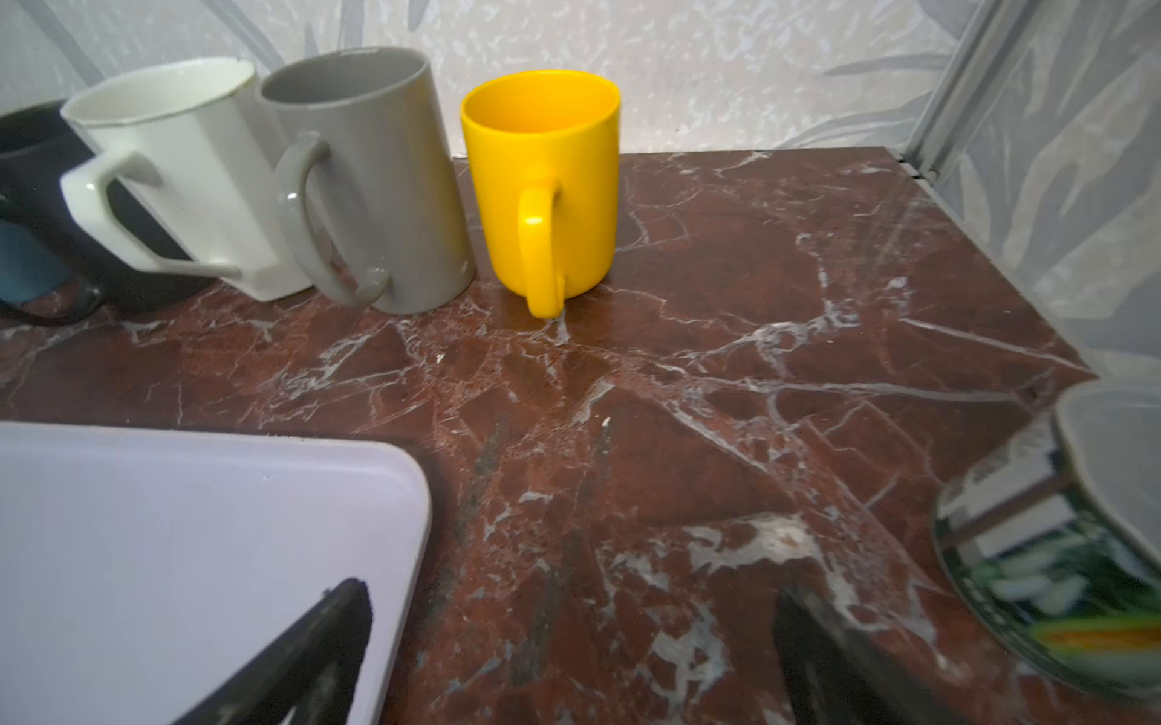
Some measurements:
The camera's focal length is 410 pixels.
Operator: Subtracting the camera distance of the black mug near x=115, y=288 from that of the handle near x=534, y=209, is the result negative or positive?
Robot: negative
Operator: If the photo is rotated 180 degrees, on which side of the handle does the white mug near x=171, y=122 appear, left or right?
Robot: right
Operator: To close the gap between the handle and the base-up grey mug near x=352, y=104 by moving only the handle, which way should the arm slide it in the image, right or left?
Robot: left
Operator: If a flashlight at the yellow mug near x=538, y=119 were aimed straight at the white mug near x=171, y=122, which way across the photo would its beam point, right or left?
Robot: left
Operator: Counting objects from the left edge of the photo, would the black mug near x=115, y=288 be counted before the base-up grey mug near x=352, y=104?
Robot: yes
